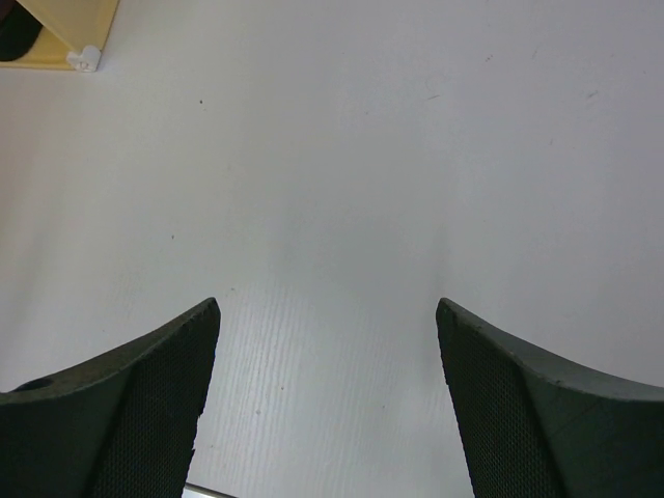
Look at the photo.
### How far does the camera sit from pixel [199, 60] (mm)? Just the number.
433

### How far does the camera sit from pixel [45, 165] (mm)? Just the number.
438

### How far does the camera sit from pixel [360, 136] (mm)? Just the number.
379

### How far does the camera sit from pixel [604, 354] (mm)? Just the number.
304

### How far does the camera sit from pixel [21, 174] (mm)? Just the number.
441

### How far does the camera sit from pixel [138, 477] (mm)? Just the number.
86

